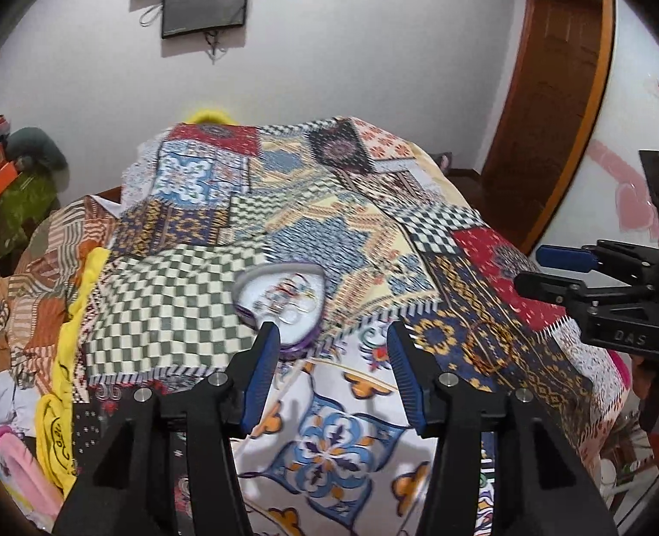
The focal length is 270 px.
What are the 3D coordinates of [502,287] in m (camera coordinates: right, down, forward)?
(0.225, 0.027, 0.293)

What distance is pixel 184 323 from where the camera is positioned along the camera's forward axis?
0.247 m

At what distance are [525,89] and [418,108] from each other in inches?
35.94

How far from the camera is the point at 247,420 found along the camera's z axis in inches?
2.61

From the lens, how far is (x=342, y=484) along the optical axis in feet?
0.440

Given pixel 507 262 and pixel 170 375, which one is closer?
pixel 170 375

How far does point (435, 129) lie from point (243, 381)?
195.3 centimetres

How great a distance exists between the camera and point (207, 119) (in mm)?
1055

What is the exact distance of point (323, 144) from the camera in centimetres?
68.5

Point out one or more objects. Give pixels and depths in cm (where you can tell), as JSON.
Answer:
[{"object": "patchwork-print bedspread", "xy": [341, 237], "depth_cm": 33.6}, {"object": "brown wooden door", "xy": [553, 90]}, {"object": "heart-shaped purple-sided jewelry tray", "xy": [307, 336], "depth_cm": 23.0}]

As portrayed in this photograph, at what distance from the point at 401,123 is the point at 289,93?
74.2 centimetres

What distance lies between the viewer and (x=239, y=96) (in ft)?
3.464

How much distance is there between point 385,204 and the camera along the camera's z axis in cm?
43.0

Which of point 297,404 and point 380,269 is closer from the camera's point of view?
point 297,404

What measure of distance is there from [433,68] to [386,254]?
1619mm

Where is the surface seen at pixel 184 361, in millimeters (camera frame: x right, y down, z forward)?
(-141, 92, 219)

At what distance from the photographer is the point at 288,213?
385mm
